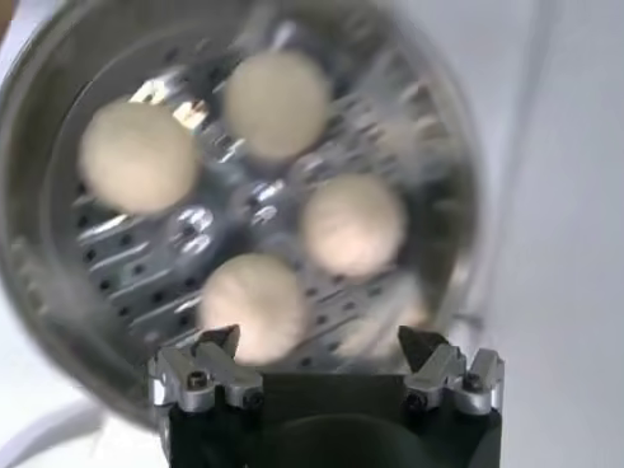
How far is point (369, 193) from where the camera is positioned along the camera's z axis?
0.995 ft

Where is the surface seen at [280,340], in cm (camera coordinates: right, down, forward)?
(-2.1, 6.9, 27.4)

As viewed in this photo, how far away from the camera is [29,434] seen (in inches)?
15.29

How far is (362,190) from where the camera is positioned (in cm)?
30.5

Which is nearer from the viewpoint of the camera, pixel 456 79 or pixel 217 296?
pixel 217 296

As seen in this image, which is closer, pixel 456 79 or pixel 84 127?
pixel 84 127

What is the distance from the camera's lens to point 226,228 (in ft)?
1.026

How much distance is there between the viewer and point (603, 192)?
479 millimetres

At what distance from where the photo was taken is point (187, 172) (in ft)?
0.927

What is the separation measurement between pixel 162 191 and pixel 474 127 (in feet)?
1.474

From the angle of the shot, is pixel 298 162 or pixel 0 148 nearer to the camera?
pixel 0 148

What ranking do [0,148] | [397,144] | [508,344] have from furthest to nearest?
[508,344]
[397,144]
[0,148]

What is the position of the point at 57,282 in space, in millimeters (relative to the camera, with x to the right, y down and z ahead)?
(-164, 32, 265)

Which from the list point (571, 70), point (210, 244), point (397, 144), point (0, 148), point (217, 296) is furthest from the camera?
point (571, 70)

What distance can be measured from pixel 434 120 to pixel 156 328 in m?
0.247

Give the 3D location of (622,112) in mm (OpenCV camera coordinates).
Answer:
(352, -138, 486)

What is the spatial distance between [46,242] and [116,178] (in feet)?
0.210

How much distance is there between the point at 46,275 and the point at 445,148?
0.911 ft

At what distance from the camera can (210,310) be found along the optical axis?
27.3cm

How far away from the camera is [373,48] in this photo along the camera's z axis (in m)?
0.315

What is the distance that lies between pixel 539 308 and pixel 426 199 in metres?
0.259

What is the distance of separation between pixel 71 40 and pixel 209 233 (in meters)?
0.146

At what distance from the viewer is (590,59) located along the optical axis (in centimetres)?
51.4
